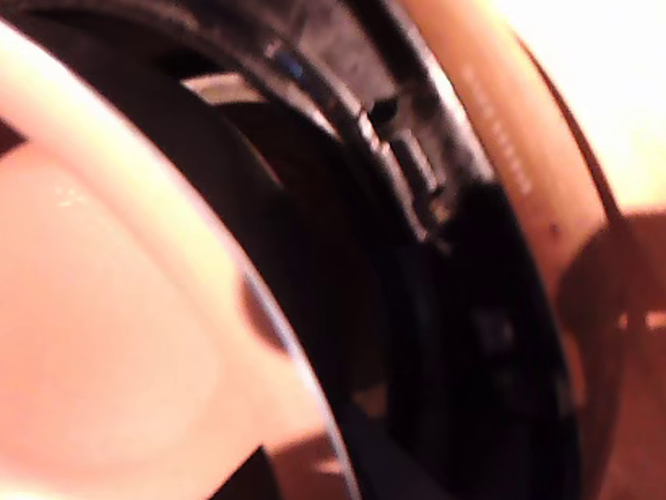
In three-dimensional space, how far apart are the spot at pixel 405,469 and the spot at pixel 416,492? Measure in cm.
0.7 cm

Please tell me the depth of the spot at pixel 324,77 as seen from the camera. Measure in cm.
13.6 cm

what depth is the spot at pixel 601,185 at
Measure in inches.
10.9 in

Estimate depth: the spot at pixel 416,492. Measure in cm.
9.6 cm

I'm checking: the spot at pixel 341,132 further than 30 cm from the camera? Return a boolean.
false

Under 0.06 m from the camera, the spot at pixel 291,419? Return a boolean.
false

